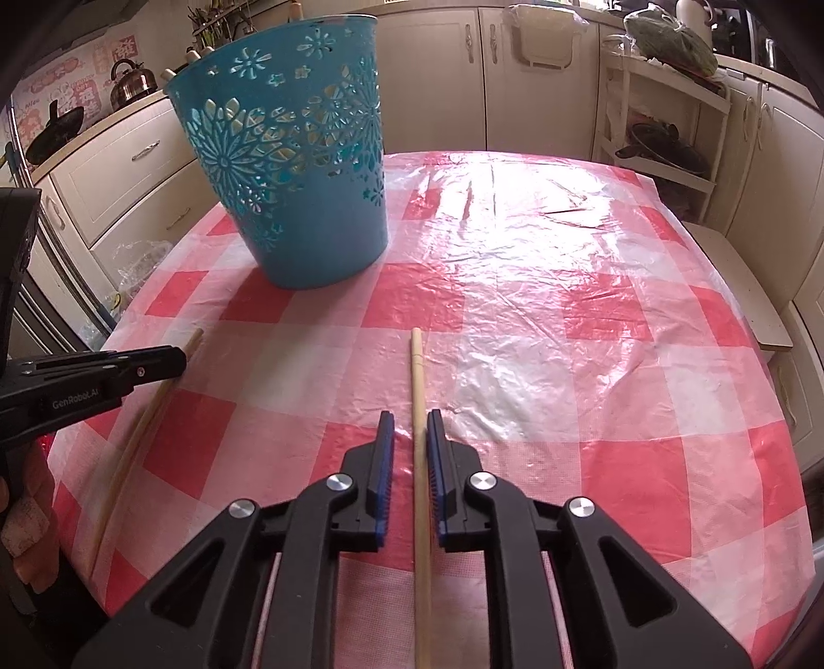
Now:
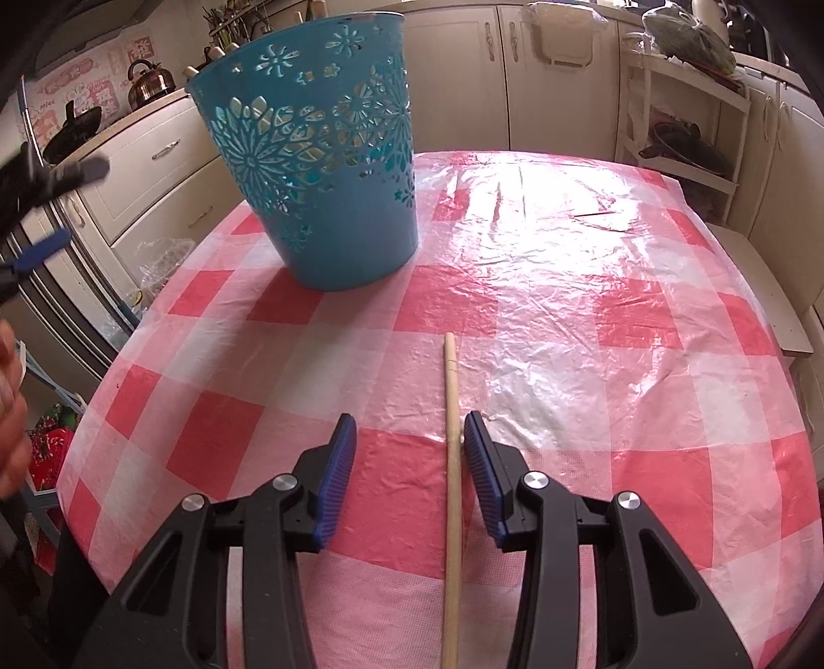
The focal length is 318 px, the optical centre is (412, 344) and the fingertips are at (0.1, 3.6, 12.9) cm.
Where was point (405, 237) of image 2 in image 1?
[373, 235]
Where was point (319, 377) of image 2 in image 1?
[287, 373]
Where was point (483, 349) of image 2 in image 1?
[449, 344]
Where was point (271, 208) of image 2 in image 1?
[243, 208]
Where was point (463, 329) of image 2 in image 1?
[430, 324]
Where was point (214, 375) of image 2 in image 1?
[188, 374]
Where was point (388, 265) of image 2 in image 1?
[357, 263]
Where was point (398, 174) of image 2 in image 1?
[367, 173]
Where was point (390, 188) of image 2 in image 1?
[359, 187]
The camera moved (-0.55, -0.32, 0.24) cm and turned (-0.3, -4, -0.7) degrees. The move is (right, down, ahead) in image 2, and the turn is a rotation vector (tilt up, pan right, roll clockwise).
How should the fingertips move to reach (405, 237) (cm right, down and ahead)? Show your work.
In image 1: (373, 235)
Lens distortion: small
Without the rotation = (373, 235) rotated by (0.3, 4, 0.7) degrees = (397, 233)
Parallax in x = 397 - 405 = -8 px, too small to triangulate
Depth ~ 19.5 cm
Right of the camera ~ -0.4 cm
Down from the camera ~ -6.9 cm
From the fingertips = (right, down, depth) - fingertips = (-0.4, -6.9, 19.5) - (0.1, 3.6, 12.9) = (-0.5, -10.5, 6.6) cm
If I closed now, would that point be between the fingertips? no
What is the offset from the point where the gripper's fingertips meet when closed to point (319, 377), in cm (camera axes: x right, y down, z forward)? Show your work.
In image 1: (287, 373)
Lens distortion: small
Without the rotation = (287, 373) rotated by (0.3, 4, 0.7) degrees = (312, 369)
Parallax in y = 369 - 377 = -8 px, too small to triangulate
Depth ~ 15.9 cm
Right of the camera ~ -4.8 cm
Down from the camera ~ 1.7 cm
From the fingertips = (right, down, depth) - fingertips = (-4.8, 1.7, 15.9) - (0.1, 3.6, 12.9) = (-4.9, -1.9, 3.0) cm
If I closed now, would that point be between the fingertips? no
